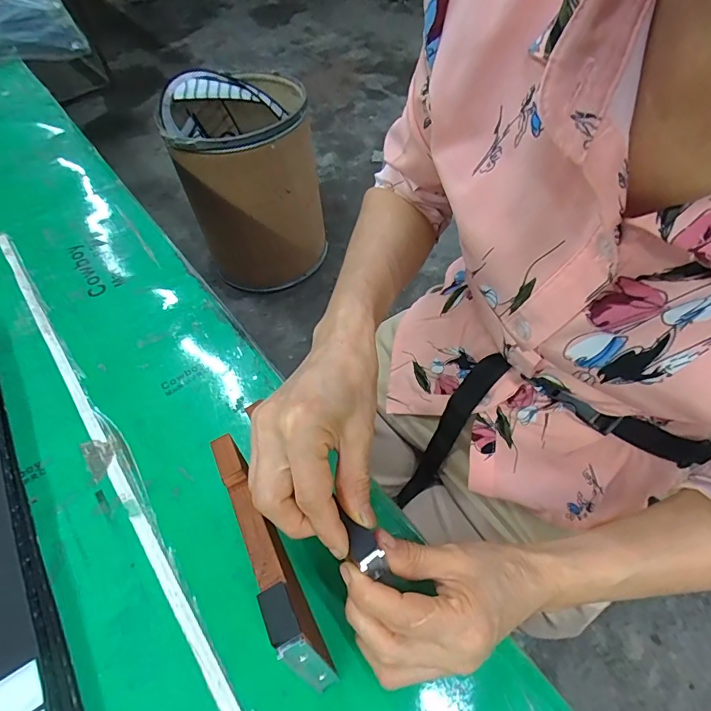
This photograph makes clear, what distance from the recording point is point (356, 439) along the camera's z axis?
0.247 meters

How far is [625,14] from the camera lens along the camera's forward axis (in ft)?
0.508

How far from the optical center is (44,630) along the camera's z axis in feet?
0.934

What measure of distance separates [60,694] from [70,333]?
31.1cm

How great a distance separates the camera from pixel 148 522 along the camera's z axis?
0.335 metres

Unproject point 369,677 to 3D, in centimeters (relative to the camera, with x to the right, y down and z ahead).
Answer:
(0.9, 19.7, 27.5)

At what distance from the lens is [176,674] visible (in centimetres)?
28.0

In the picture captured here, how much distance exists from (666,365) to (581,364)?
37 mm

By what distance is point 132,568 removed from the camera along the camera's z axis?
31.8 cm

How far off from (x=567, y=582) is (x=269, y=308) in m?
1.226

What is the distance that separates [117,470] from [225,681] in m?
0.177

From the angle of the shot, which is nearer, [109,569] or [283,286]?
[109,569]

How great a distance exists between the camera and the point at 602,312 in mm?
207

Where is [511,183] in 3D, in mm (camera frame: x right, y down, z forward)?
(76, -84, 219)

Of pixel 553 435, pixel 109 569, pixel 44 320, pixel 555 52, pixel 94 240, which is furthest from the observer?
pixel 94 240

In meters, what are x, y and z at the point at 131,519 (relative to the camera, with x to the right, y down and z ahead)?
(-0.168, 0.123, 0.337)

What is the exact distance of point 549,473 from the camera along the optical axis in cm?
37.6

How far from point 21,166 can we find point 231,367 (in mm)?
539

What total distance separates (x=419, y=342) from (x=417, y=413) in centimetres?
7.5

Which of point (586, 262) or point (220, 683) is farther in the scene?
point (220, 683)

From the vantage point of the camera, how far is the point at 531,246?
0.219m

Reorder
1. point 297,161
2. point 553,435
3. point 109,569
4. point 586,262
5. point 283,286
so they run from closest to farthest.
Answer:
point 586,262
point 109,569
point 553,435
point 297,161
point 283,286

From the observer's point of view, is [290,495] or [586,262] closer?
[586,262]
